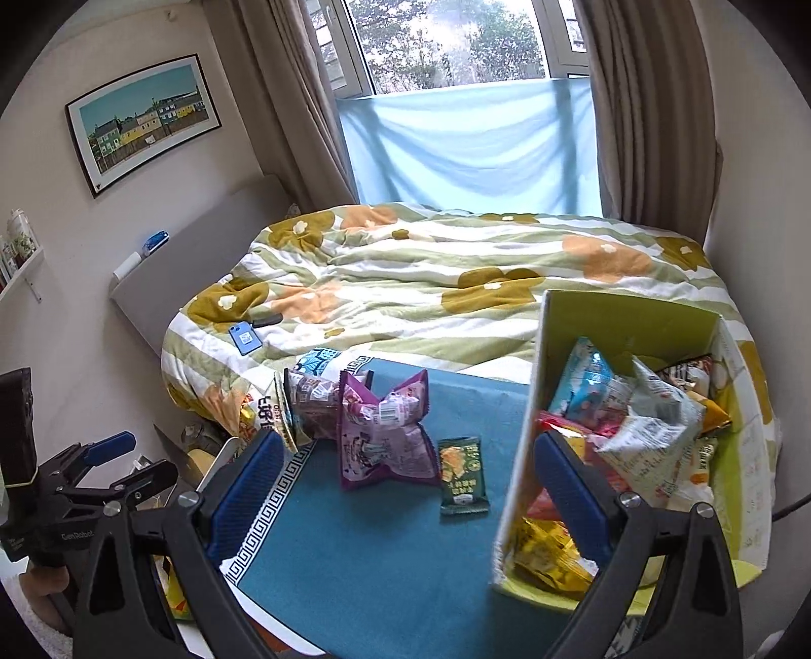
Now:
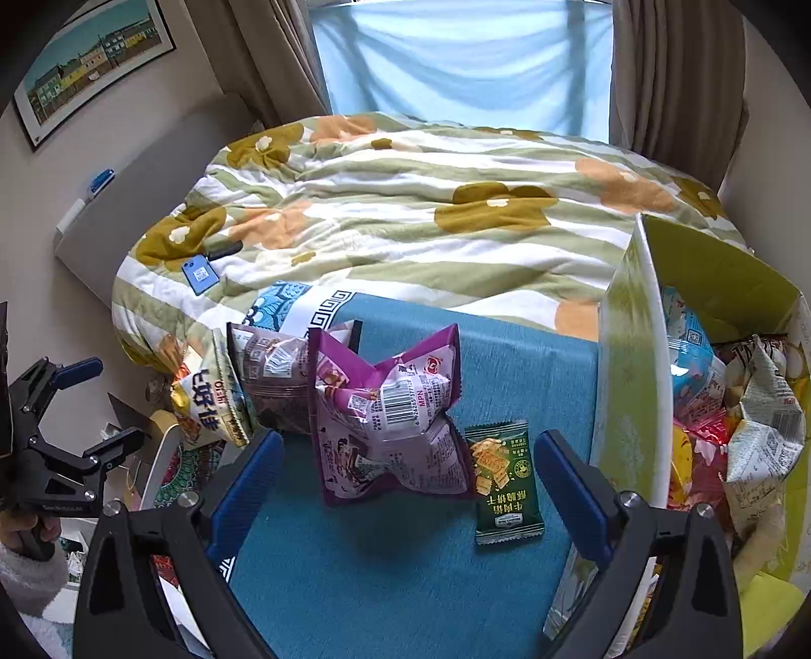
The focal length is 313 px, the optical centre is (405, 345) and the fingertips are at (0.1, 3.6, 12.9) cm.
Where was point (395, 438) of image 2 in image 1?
[385, 428]
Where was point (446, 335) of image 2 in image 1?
[419, 375]
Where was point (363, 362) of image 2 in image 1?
[373, 395]
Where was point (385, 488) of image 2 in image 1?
[382, 477]
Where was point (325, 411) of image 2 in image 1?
[346, 420]
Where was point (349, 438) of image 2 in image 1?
[360, 434]
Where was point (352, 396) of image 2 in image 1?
[363, 407]
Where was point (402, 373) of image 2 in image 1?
[392, 396]
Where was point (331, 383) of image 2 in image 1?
[352, 401]
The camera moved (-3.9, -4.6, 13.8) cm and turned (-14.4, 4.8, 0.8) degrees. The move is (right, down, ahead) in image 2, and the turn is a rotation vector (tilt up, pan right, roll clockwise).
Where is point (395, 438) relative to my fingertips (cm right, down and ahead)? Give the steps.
Match in image 1: (385, 428)
Lens distortion: small
Corrected for the turn = (385, 428) rotated by (14.4, -4.8, -0.8) degrees = (360, 348)
Disparity in y = 348 - 438 = -90 px
Pixels from centre = 348 - 345 = 3 px
Depth = (focal length * move down - pixels from centre * move ahead) / disparity = (313 * (-4.6) - 3 * 13.8) / (-90) = (-1439.8 - 41.4) / (-90) = -1481.2 / (-90) = 16.5 cm
Right of the camera = (x - centre x) * depth / focal length = (395 - 405) * 16.5 / 313 = -0.5 cm
Down from the camera = (y - centre y) * depth / focal length = (438 - 345) * 16.5 / 313 = 4.9 cm
Offset = (right, down, depth) - fingertips = (-0.5, 4.9, 16.5) - (0.1, 3.6, 12.9) = (-0.6, 1.3, 3.6) cm
Between the fingers? no
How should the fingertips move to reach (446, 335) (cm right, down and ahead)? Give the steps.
Match in image 1: (419, 375)
Lens distortion: small
Corrected for the turn = (419, 375) rotated by (14.4, -4.8, -0.8) degrees = (392, 296)
Disparity in x = 392 - 446 = -54 px
Pixels from centre = 392 - 405 = -13 px
Depth = (focal length * move right - pixels from centre * move ahead) / disparity = (313 * (-3.9) - (-13) * 13.8) / (-54) = (-1220.7 - (-179.4)) / (-54) = -1041.3 / (-54) = 19.3 cm
Right of the camera = (x - centre x) * depth / focal length = (446 - 405) * 19.3 / 313 = 2.5 cm
Down from the camera = (y - centre y) * depth / focal length = (335 - 345) * 19.3 / 313 = -0.6 cm
Offset = (right, down, depth) - fingertips = (2.5, -0.6, 19.3) - (0.1, 3.6, 12.9) = (2.4, -4.2, 6.4) cm
Between the fingers? no
